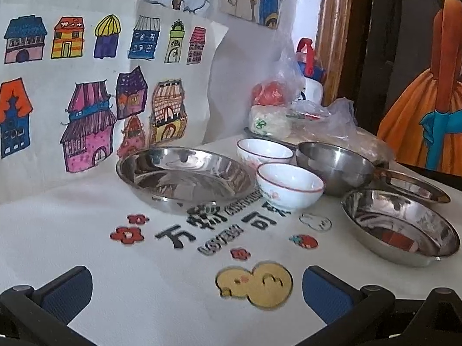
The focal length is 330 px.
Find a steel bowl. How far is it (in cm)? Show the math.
Pixel: (175, 180)
Opposite edges: (117, 173), (254, 190)
Apparent span = √((254 - 117)² + (190 - 173)²) = 138 px
Physical span ≈ 16.1 cm
Depth = focal length · physical span / apparent span = 330 · 16.1 / 138 = 38.5 cm
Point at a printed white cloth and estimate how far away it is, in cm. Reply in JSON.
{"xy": [158, 302], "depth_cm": 23.5}
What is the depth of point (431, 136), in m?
0.925
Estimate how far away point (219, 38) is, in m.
0.506
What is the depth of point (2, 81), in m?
0.271
